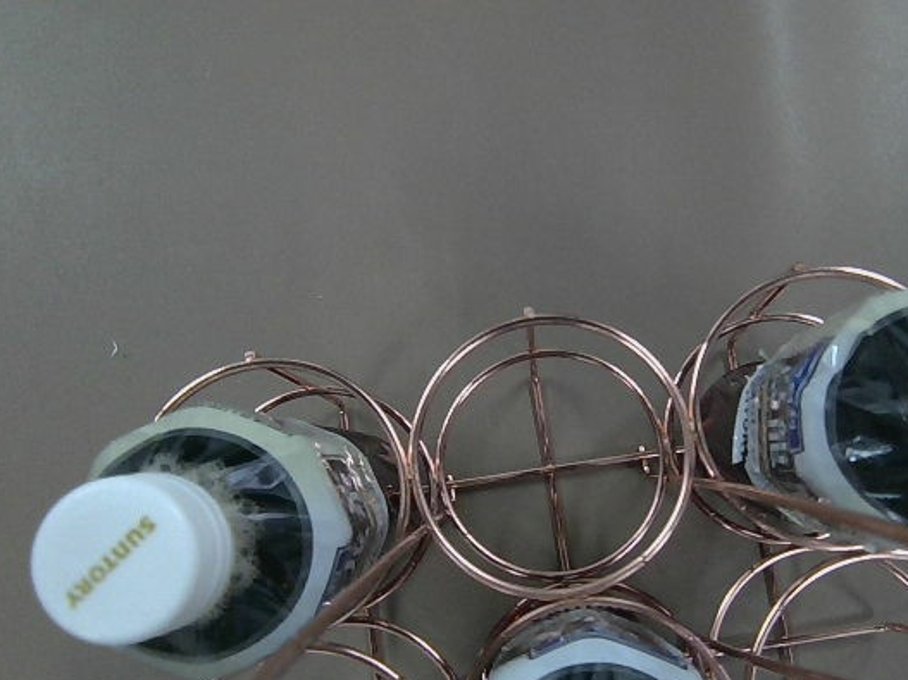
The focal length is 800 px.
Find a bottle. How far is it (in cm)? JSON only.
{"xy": [216, 524], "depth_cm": 14.7}
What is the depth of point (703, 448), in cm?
24.1
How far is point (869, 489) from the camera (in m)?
0.176
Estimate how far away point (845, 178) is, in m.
0.370
